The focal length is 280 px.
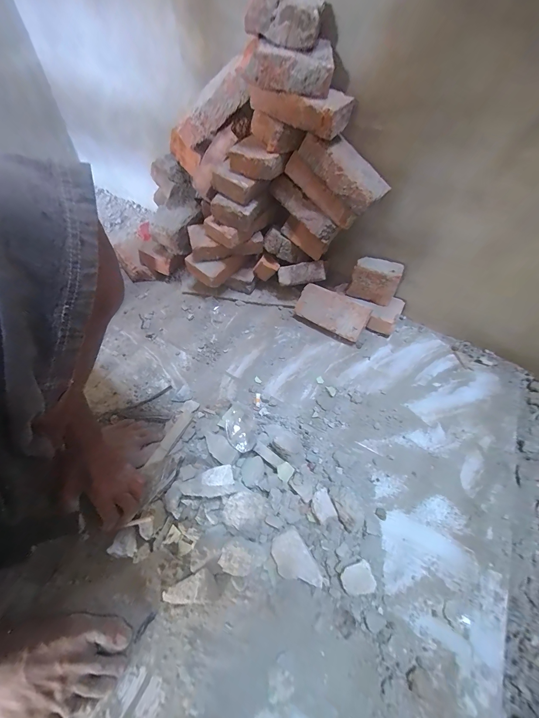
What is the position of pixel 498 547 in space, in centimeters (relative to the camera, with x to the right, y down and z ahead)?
(36.7, 30.3, 45.5)

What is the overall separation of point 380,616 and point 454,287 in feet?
2.075

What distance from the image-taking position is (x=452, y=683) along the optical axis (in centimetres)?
36.3

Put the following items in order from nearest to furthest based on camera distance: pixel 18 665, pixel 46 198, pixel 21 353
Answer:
pixel 46 198
pixel 21 353
pixel 18 665

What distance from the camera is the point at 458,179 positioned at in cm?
51.3

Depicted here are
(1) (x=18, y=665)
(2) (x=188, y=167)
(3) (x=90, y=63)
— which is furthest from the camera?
(3) (x=90, y=63)

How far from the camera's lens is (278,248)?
669 millimetres

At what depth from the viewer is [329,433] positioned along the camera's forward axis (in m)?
0.554

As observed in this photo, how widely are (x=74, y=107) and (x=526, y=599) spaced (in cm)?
161.0

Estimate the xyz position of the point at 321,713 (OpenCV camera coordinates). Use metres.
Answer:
(0.064, 0.434, 0.347)

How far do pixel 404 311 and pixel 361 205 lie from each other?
0.345 meters

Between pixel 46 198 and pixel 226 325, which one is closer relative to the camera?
pixel 46 198

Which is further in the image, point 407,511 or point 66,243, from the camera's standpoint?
point 407,511

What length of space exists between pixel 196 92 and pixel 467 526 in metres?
1.033

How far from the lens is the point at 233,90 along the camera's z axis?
52.4 cm

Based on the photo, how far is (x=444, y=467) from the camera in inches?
20.67

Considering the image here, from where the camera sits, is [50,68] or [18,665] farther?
[50,68]

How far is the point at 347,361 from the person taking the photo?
0.663m

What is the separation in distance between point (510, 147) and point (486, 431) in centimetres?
49.1

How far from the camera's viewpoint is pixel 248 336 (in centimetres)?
69.5

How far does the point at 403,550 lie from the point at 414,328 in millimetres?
500

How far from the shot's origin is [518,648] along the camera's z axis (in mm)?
450

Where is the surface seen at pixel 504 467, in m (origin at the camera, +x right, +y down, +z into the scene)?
(0.436, 0.201, 0.525)
